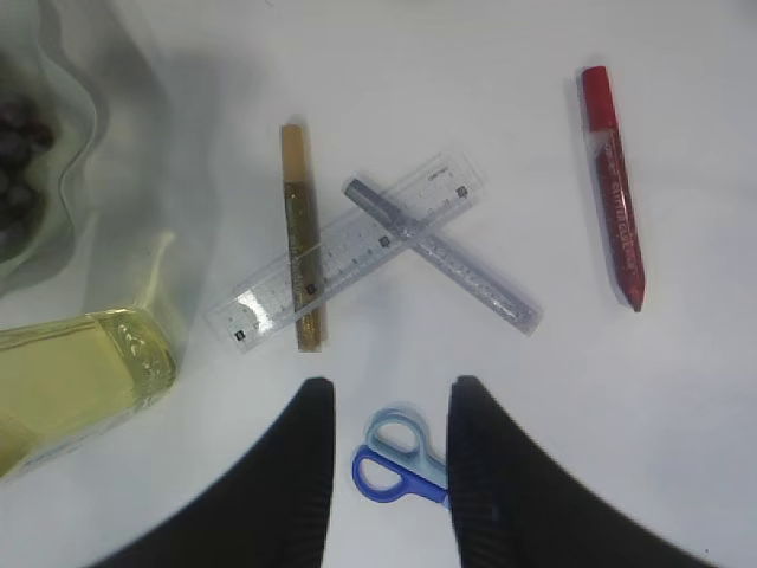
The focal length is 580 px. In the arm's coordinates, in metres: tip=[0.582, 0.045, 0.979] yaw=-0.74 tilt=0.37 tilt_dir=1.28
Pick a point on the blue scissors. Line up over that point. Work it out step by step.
Blue scissors: pixel (398, 457)
Spot straight below the gripper: (447, 309)
Error right in the picture ≈ -0.027 m
Error up in the picture ≈ -0.085 m
Picture right, in the arm's axes = (cos(yaw), sin(yaw)) = (cos(-0.74), sin(-0.74)) = (0.738, -0.674)
Picture up, in the arm's axes = (-sin(yaw), cos(yaw)) = (0.674, 0.738)
Move = error right * picture right + error up * picture up = -0.027 * (0.738, -0.674) + (-0.085) * (0.674, 0.738) = (-0.077, -0.045) m
Target = tip + move = (0.582, 0.045) + (-0.077, -0.045) = (0.505, 0.000) m
Distance to move = sqrt((-0.077)^2 + (-0.045)^2) = 0.089 m
Already lined up (within 0.02 m)? 0.089 >= 0.02, so no
